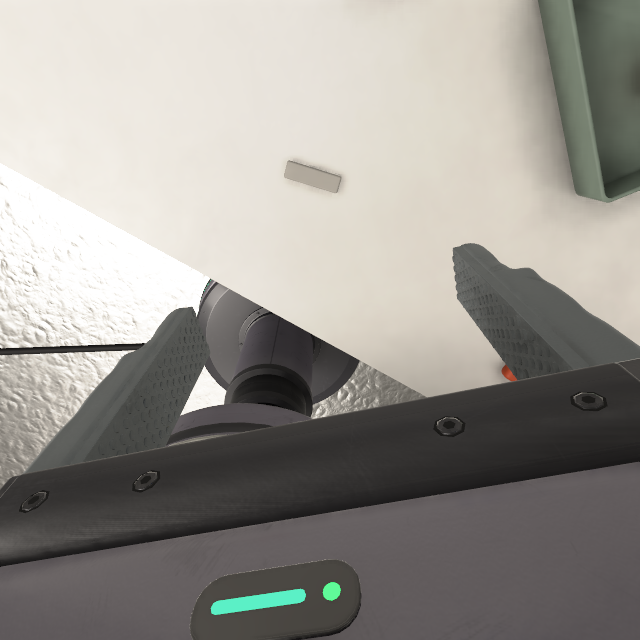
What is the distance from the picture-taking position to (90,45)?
1.179ft

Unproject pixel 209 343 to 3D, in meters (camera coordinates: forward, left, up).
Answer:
(1.041, 0.266, -0.057)

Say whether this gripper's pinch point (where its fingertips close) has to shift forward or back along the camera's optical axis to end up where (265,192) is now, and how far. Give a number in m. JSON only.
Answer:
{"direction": "forward", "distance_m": 0.222}

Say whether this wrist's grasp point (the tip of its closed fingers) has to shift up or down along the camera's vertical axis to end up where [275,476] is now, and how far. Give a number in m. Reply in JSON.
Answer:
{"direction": "down", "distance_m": 0.031}

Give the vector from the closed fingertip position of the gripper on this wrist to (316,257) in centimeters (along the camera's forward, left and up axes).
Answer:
(24.8, 0.5, 5.5)

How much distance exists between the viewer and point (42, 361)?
1.35m

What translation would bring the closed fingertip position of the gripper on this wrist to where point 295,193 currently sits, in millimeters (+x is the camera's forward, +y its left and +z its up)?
(223, 25, 112)

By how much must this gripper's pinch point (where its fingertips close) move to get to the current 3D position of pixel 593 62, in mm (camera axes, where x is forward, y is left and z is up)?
(177, -227, 209)

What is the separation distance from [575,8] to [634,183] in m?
0.15

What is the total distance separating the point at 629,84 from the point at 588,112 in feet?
0.23

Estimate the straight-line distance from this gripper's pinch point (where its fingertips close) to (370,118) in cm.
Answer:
26.5

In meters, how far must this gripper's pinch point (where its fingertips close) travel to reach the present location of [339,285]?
0.26

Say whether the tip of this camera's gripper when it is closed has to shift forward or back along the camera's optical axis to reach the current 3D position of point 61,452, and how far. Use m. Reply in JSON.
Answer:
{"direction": "back", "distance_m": 0.080}

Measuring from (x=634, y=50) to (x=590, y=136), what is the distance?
0.09 meters

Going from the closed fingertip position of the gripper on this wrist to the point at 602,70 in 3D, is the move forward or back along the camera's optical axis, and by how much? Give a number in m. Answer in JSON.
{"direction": "forward", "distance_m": 0.179}

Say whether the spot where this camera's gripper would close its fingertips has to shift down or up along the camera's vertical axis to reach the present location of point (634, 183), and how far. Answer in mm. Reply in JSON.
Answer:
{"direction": "up", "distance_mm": 111}

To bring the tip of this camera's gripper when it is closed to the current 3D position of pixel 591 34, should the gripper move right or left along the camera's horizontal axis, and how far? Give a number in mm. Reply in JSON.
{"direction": "right", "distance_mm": 221}

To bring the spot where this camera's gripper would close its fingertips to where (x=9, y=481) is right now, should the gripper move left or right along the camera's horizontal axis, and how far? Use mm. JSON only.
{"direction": "left", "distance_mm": 72}

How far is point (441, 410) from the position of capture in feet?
0.23

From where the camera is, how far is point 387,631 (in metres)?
0.04
